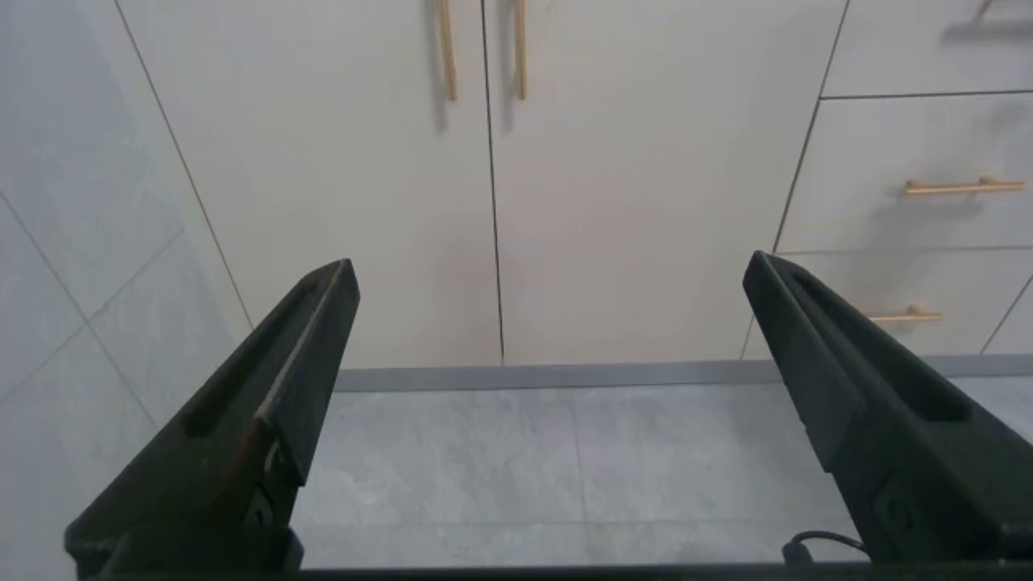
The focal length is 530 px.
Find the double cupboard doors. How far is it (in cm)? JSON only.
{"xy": [483, 162], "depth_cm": 69.3}
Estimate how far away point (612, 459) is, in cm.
90.2
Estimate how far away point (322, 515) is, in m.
0.839
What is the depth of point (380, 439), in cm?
94.6
